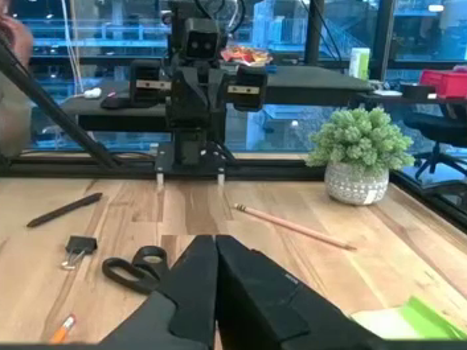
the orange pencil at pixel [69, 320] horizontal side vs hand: left
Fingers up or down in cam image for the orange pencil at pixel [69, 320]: down
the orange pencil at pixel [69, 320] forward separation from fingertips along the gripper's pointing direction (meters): 0.217
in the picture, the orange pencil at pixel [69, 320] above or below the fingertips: below
